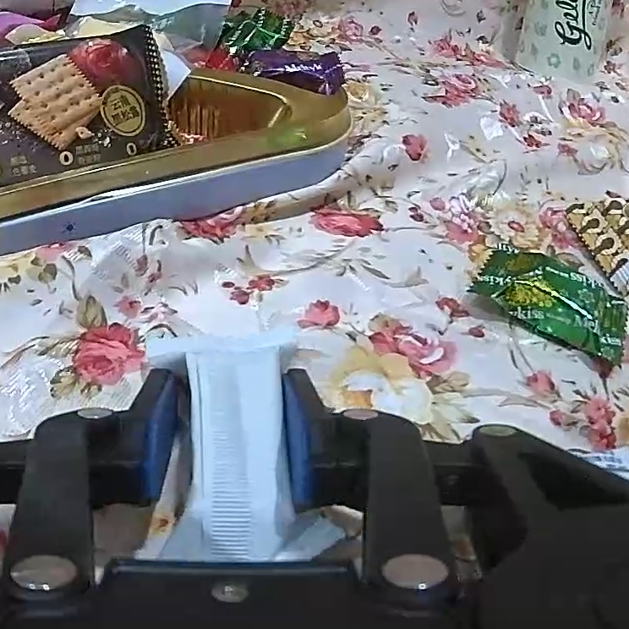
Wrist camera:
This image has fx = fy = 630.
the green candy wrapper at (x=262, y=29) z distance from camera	29.1 centimeters
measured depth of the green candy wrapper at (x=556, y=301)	18.9 centimeters
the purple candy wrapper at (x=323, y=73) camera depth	26.4 centimeters
